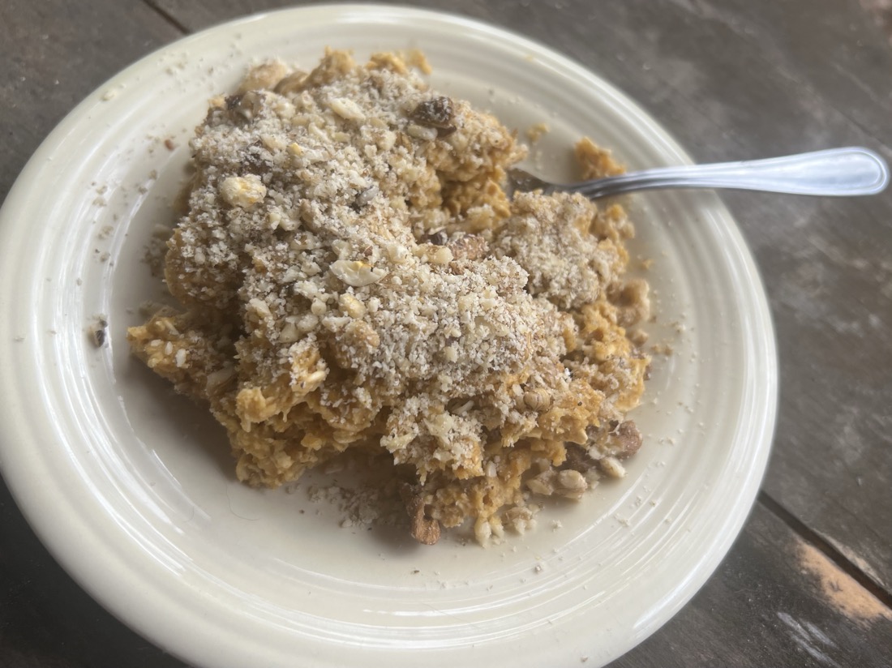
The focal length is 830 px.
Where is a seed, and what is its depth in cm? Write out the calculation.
Pixel: (357, 272)
Edges: (331, 267), (386, 275)
Apparent size = sqrt((386 - 331)^2 + (275 - 267)^2) = 56 px
Real size: about 1.6 cm
Depth = focal length * real size / apparent size = 830 * 1.6 / 56 = 23.7 cm
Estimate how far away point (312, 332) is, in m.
0.238
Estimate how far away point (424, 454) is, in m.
0.248
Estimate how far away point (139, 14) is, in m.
0.339
